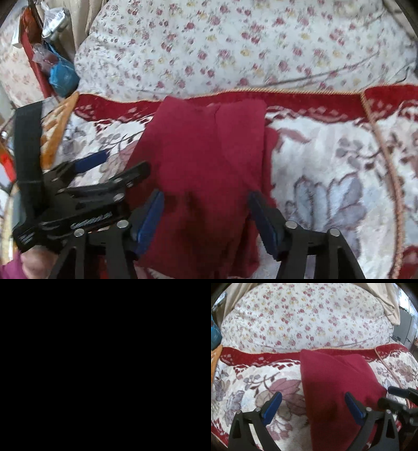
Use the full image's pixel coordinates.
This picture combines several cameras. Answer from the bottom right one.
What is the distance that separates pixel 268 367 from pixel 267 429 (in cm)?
22.9

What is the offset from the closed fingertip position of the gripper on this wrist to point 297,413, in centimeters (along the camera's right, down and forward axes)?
(-3.5, 6.2, 2.3)

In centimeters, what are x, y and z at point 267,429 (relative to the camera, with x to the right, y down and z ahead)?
(-10.1, 13.3, 11.6)

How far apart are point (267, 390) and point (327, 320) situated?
0.429 meters

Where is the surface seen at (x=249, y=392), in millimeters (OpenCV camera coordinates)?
(-197, 71, 179)

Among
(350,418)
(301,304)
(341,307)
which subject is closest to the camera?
(350,418)

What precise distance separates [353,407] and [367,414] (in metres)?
0.024

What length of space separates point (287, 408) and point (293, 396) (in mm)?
36

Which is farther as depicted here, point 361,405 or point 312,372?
point 312,372

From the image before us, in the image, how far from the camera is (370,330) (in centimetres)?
40.6

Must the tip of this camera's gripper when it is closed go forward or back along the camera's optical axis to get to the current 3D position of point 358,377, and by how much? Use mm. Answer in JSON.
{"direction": "forward", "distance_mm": 33}

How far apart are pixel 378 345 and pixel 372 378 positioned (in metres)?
0.457

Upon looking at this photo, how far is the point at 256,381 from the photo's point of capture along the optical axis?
0.709ft

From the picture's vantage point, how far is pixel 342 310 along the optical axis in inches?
14.56

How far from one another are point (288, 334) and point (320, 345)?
0.179 meters

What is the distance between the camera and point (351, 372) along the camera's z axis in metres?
0.173

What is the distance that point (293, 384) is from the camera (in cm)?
21.8

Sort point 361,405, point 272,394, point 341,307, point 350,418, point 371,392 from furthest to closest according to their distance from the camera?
point 341,307 > point 272,394 > point 371,392 > point 350,418 > point 361,405

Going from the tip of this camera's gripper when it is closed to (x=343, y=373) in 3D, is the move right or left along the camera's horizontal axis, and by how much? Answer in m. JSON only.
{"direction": "right", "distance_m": 0.068}

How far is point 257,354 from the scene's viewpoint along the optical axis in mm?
366

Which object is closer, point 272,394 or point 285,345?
point 272,394

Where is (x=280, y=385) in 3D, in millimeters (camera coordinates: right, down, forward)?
(-93, 45, 211)

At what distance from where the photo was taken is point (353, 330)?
0.395 m

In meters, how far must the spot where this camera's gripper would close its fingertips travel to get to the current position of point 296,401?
0.072

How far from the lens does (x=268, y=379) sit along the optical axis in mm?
225

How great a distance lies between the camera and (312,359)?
0.206 metres

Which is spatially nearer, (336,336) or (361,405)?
(361,405)
